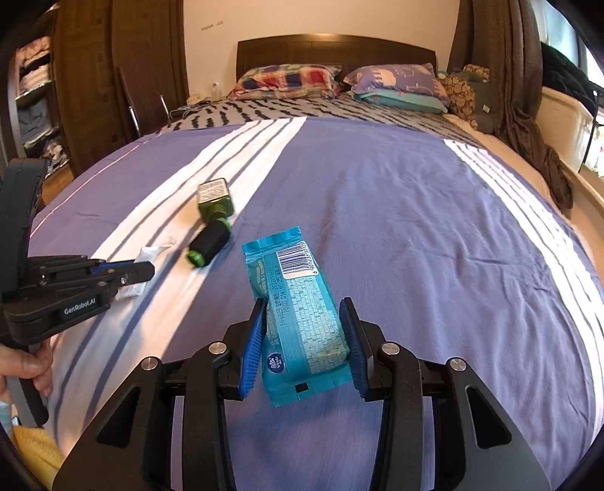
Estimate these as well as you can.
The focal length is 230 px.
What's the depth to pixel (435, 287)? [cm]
18.1 cm
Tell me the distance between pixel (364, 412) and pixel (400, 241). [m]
0.169 m
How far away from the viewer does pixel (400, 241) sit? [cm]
22.6 cm
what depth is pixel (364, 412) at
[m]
0.109 m
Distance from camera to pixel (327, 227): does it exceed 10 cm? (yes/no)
yes
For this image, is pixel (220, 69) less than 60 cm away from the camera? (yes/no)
no
